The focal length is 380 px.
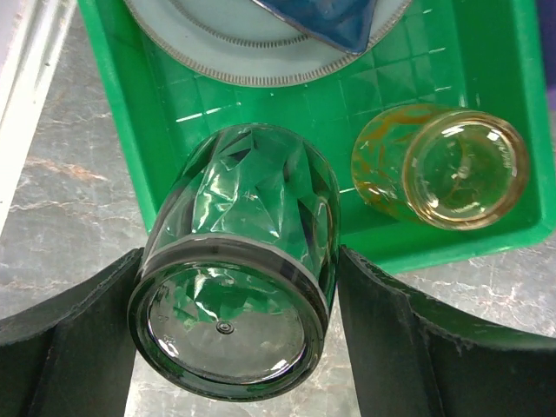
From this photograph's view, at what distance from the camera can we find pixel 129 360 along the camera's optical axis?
11.5cm

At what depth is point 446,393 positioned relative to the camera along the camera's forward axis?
2.72 inches

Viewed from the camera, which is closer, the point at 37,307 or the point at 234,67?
the point at 37,307

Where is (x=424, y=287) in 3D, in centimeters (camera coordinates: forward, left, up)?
(30.5, -11.5, -6.2)

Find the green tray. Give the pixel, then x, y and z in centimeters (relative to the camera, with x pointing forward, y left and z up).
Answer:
(473, 61), at (25.6, -12.9, 9.7)

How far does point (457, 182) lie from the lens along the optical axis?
0.660 feet

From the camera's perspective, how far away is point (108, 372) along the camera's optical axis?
0.096m

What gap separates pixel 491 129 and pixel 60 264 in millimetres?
323

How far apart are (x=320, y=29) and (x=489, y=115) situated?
4.35 inches

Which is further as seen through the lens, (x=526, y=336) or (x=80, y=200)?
(x=80, y=200)

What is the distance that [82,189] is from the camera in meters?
0.292

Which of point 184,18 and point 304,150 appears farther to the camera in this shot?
point 184,18

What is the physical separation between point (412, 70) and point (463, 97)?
4.1 centimetres

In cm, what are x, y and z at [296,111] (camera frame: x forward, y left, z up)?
(27.9, -1.3, 7.2)

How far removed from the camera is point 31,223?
0.297 m

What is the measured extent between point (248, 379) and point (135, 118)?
0.177m

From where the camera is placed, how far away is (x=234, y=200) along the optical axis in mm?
120

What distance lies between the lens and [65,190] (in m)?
0.292
